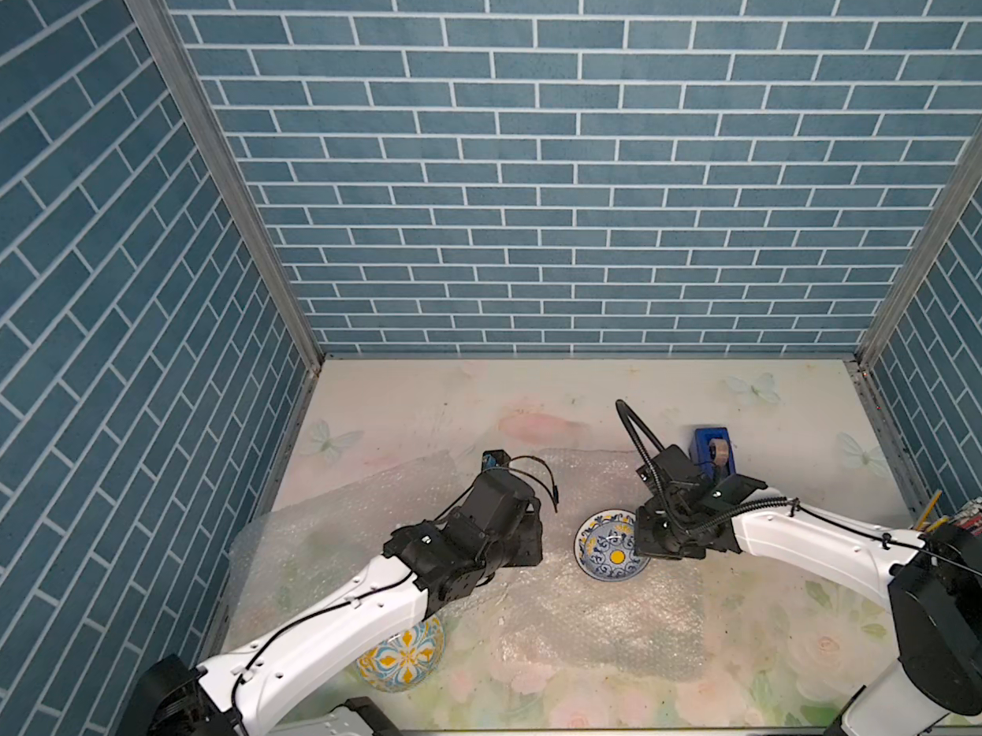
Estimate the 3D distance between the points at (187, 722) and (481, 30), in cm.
85.9
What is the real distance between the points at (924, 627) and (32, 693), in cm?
86.6
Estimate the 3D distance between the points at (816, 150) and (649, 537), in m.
0.668
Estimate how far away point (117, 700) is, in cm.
72.5
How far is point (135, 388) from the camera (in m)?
0.754
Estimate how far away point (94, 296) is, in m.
0.687
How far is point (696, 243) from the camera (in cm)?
106.5
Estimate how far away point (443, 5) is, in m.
0.774
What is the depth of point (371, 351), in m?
1.273
